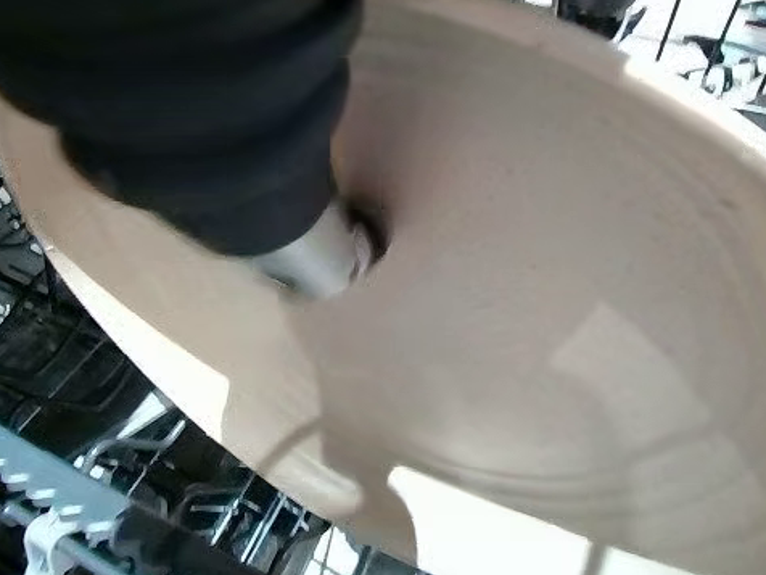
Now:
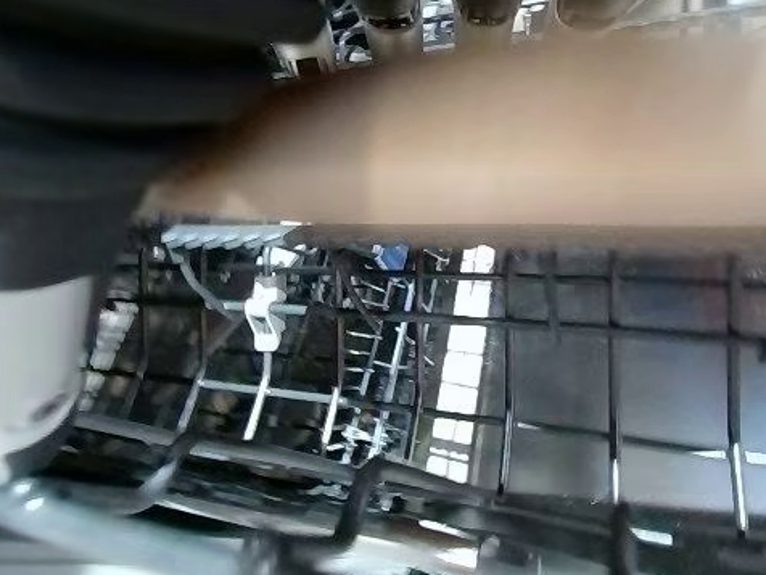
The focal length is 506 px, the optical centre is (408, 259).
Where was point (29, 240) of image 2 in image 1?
on the gripper
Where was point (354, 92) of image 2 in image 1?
moved
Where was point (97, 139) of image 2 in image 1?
on the gripper
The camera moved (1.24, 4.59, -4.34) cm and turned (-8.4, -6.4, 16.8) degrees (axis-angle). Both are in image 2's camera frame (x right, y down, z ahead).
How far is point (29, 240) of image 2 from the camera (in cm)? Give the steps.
Same point in image 1: it moves with the camera, so can't triangulate
Depth by eye ≈ 6.8 cm
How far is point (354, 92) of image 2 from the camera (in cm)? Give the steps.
Same point in image 1: it moved, so can't triangulate
Depth by eye ≈ 7.7 cm
